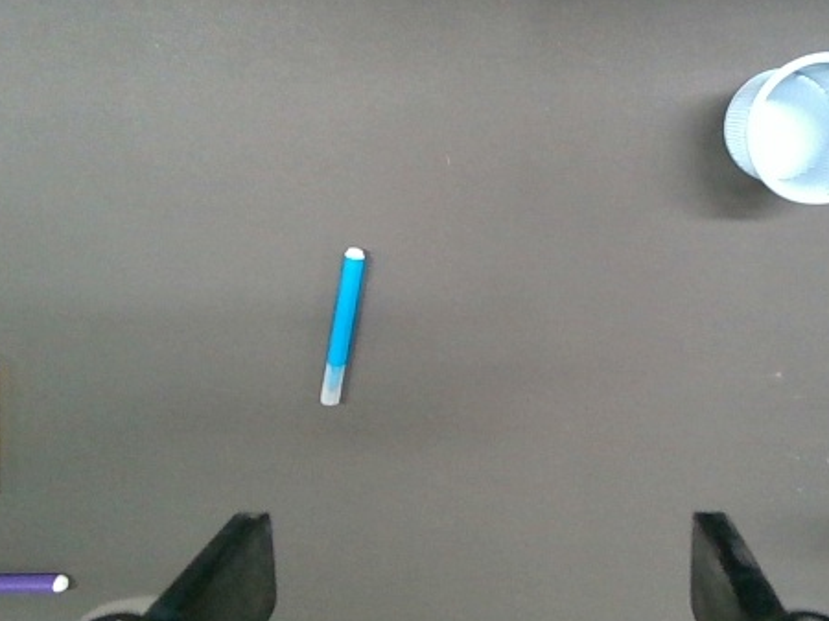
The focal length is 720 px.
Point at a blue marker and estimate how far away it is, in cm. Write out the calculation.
Pixel: (352, 264)
Edge pixels: (329, 403), (357, 247)
Apparent size = √((357 - 329)² + (403 - 247)²) = 158 px
Real size ≈ 13.5 cm
Depth = focal length · real size / apparent size = 720 · 13.5 / 158 = 61.5 cm
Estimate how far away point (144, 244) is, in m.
0.578
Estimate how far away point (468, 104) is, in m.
0.537
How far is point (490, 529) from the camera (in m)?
0.613
